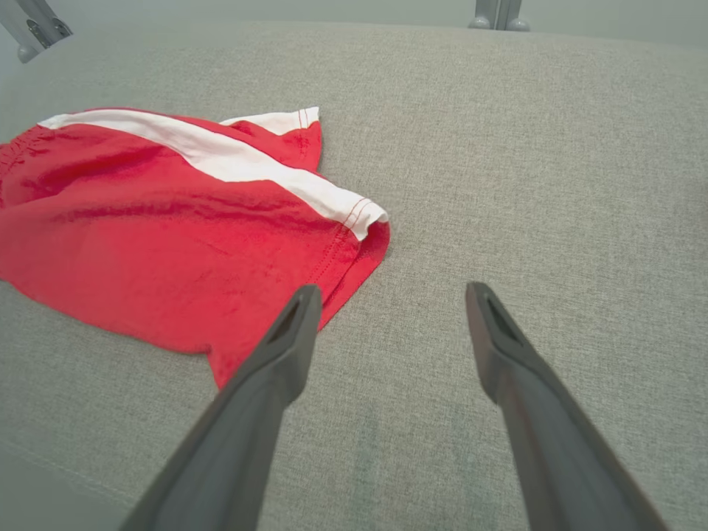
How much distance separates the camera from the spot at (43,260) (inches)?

10.1

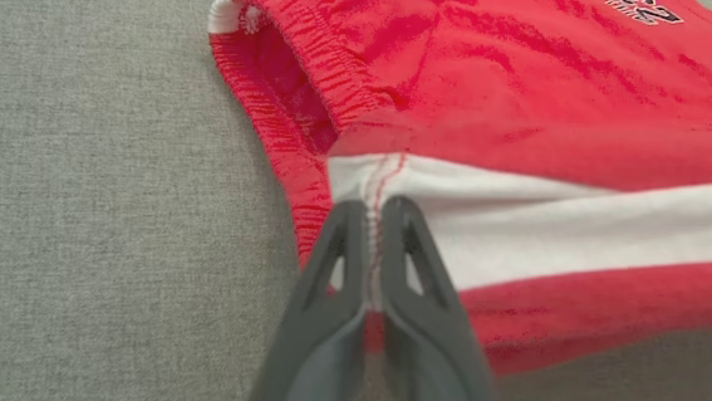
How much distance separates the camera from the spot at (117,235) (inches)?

7.8

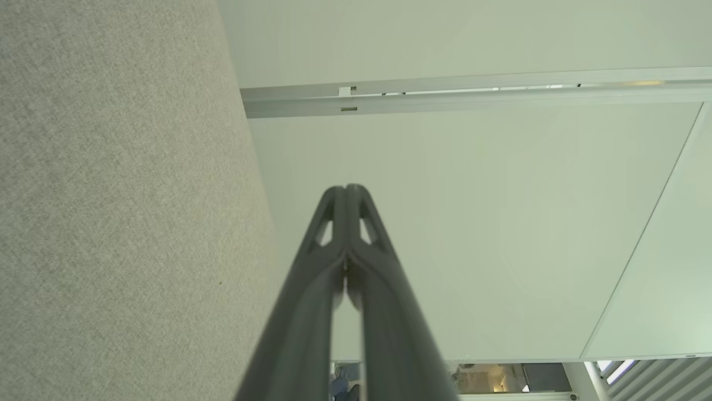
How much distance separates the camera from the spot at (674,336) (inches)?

45.9

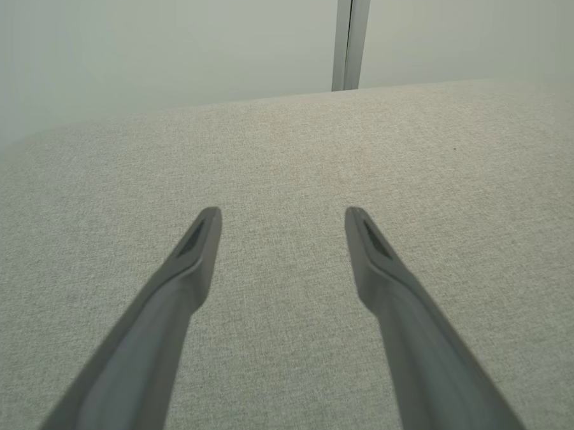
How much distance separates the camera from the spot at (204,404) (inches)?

6.6

